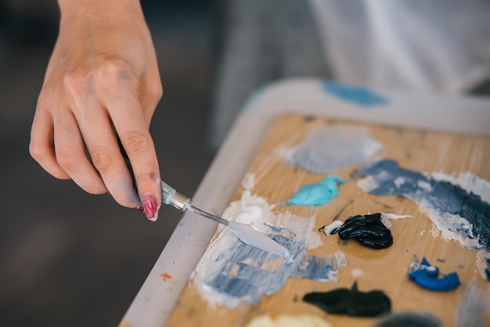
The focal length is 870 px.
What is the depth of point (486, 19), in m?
0.81
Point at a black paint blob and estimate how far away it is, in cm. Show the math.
Pixel: (351, 302)
Edges: (303, 299), (390, 304)
Span in the image = sqrt((390 - 303)**2 + (304 - 299)**2) = 87 px
True span ~ 5.2 cm
Distance from the camera = focal length * true span / span in the image = 870 * 5.2 / 87 = 52.0 cm
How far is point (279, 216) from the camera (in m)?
0.60
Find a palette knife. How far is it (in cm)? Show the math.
Pixel: (232, 225)
Edges: (163, 191), (288, 253)
Span in the image = sqrt((288 - 163)**2 + (253 - 191)**2) = 140 px
True span ~ 9.1 cm
Distance from the camera = focal length * true span / span in the image = 870 * 9.1 / 140 = 56.5 cm
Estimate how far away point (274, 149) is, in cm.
68.2
